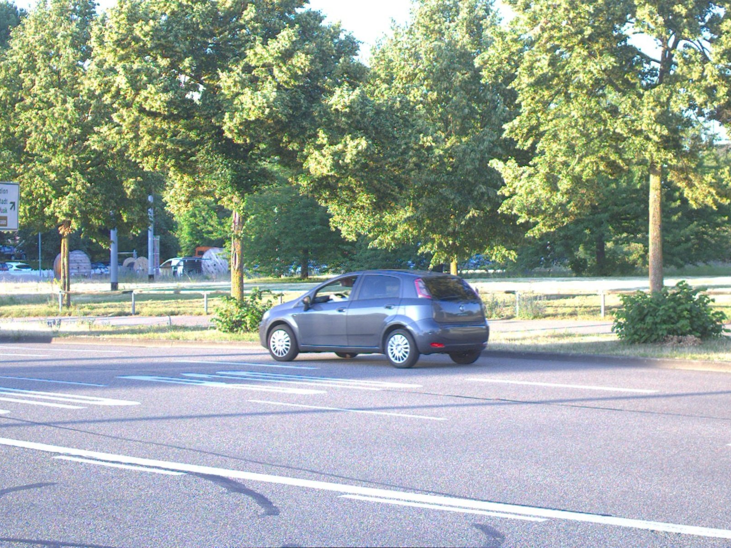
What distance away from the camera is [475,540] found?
28.4 feet

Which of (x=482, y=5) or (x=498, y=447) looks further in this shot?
(x=482, y=5)

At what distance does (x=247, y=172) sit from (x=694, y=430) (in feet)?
64.9

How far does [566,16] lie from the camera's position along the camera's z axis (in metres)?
25.3

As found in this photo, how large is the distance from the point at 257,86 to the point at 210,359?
8.09 metres

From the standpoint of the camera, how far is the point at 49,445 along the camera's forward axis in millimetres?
12900

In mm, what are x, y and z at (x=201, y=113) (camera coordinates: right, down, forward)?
(-3409, -3306, 32505)

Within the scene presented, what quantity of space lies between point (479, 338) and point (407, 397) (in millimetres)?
4882

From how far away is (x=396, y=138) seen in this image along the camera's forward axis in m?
34.1

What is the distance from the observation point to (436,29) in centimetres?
3946

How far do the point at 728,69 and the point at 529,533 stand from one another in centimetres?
1715

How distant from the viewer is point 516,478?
11.2 meters

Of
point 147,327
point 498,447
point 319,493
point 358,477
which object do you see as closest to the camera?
point 319,493

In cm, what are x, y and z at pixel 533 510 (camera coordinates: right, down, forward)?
(105, 147, 981)

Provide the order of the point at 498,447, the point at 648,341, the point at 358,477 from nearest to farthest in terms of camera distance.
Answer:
the point at 358,477
the point at 498,447
the point at 648,341

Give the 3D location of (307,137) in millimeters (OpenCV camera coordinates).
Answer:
(-1206, -2835, 32739)

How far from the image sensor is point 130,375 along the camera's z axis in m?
21.6

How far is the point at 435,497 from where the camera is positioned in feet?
33.5

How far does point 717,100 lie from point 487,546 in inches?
699

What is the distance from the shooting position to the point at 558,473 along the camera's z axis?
37.8 feet

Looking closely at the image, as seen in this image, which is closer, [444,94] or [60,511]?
[60,511]

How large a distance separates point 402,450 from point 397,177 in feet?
68.7

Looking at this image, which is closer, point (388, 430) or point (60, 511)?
point (60, 511)
